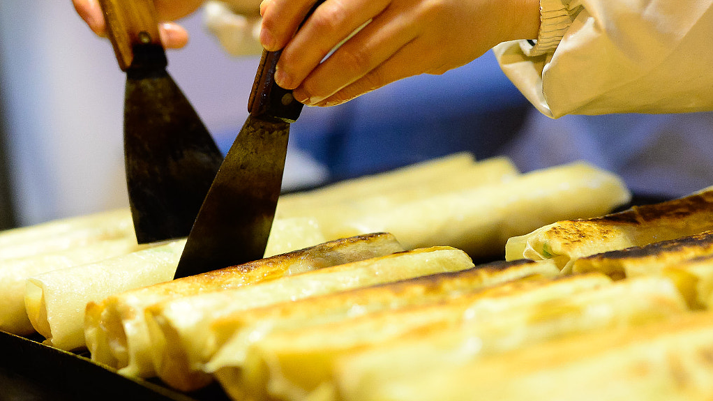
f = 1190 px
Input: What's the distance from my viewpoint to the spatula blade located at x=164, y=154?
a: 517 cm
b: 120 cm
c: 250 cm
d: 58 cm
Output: d
